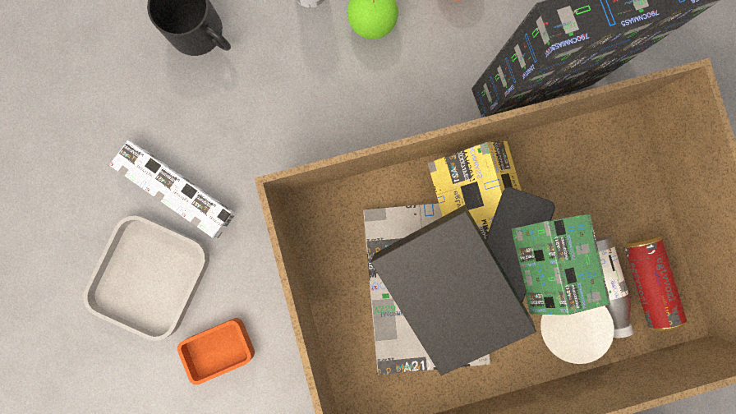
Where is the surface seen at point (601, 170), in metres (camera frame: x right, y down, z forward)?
(0.368, -0.058, 0.850)

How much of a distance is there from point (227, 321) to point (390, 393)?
0.268 metres

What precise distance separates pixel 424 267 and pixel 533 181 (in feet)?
0.932

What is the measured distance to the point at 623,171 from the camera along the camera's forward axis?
0.850m

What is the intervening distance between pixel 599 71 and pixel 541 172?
0.173 meters

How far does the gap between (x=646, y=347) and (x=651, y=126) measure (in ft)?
1.118

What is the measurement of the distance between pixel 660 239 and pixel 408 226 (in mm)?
370

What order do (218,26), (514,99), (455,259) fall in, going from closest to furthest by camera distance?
(455,259), (514,99), (218,26)

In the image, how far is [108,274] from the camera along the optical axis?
2.692 ft

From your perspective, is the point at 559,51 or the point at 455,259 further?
the point at 455,259

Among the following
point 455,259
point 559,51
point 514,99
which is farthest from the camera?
point 514,99

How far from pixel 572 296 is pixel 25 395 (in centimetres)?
79.5

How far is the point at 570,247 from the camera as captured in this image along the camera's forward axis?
2.120ft

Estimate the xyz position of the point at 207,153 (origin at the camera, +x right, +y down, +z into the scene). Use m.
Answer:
(-0.250, -0.084, 0.839)

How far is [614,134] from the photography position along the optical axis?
85.4 centimetres

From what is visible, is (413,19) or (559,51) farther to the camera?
(413,19)

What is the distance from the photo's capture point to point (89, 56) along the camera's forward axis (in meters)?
0.845

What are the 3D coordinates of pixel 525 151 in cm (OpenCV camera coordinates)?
(24.7, -8.7, 84.9)

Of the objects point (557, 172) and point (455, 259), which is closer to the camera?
point (455, 259)

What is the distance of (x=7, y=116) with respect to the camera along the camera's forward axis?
835mm

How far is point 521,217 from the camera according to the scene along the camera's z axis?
712mm

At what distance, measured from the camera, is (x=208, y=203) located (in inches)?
31.41

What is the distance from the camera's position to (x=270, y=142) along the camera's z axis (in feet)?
2.765
